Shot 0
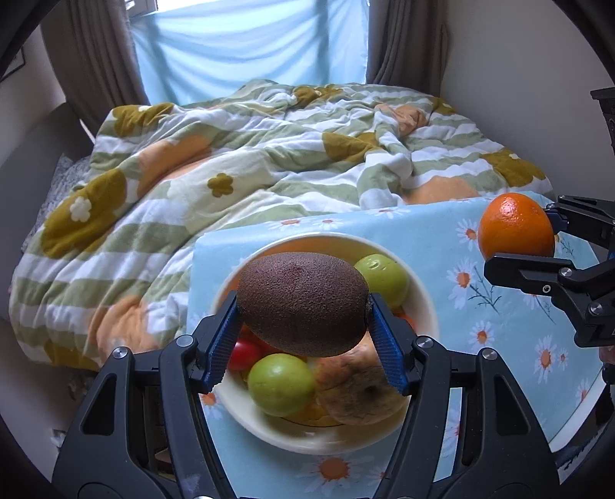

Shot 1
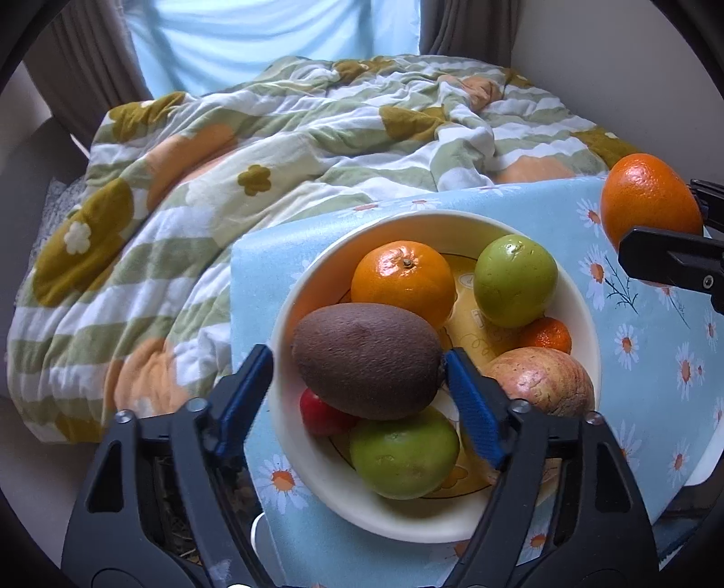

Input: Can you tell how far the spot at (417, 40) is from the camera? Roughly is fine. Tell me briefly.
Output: Roughly 101cm from the viewpoint.
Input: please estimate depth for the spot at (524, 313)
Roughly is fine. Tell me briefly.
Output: 14cm from the camera.
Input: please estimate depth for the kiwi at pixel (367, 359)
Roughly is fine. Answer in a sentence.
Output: It's roughly 10cm from the lens.
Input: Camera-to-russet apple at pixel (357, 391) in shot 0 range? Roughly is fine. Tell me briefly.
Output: Roughly 12cm.
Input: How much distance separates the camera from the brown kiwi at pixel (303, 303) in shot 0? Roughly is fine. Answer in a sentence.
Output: It's roughly 9cm from the lens.
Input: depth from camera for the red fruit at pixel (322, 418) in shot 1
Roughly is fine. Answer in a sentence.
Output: The red fruit at pixel (322, 418) in shot 1 sits about 12cm away.
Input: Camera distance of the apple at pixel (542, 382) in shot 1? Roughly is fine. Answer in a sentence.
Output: It's roughly 8cm from the lens.
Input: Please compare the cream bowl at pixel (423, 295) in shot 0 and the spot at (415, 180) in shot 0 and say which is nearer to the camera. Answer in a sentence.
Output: The cream bowl at pixel (423, 295) in shot 0 is the nearer one.
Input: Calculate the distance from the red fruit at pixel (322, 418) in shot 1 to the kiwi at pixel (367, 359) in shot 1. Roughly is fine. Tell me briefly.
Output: Roughly 5cm in a straight line.
